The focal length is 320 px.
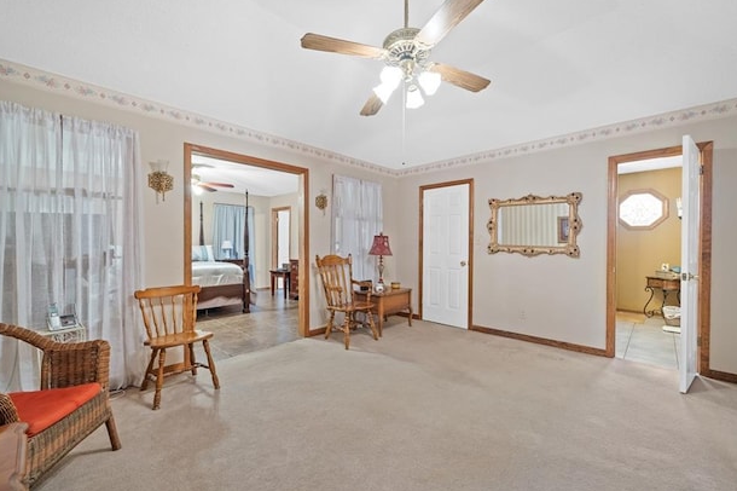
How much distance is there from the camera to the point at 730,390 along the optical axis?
262 centimetres

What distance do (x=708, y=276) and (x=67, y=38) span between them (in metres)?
5.40

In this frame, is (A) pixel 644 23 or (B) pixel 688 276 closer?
(A) pixel 644 23

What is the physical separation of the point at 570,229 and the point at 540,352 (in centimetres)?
143

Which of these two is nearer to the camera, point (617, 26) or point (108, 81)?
point (617, 26)

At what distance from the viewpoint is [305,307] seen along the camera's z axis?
4.17 metres

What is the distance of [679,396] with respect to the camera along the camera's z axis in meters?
2.52

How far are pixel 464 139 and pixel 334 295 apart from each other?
2.63 m

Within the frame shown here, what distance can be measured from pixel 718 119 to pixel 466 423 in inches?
136

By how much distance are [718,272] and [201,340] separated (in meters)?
4.50

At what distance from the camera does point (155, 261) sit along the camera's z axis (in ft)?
9.59

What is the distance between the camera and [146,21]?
83.7 inches

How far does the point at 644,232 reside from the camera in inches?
214

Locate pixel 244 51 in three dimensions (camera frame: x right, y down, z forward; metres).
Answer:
(-0.95, -1.49, 2.48)

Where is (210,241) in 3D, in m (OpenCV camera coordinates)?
(-3.88, -0.10, 8.01)

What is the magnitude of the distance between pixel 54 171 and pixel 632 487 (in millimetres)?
4063

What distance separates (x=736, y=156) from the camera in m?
2.75

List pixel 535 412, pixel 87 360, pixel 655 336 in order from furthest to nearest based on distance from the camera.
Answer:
pixel 655 336
pixel 535 412
pixel 87 360

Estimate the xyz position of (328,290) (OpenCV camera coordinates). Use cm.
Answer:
(-51, 58, 412)

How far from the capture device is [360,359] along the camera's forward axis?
335 cm

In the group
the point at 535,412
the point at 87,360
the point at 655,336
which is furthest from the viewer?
the point at 655,336

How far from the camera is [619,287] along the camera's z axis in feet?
18.9

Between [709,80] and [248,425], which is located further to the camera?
[709,80]
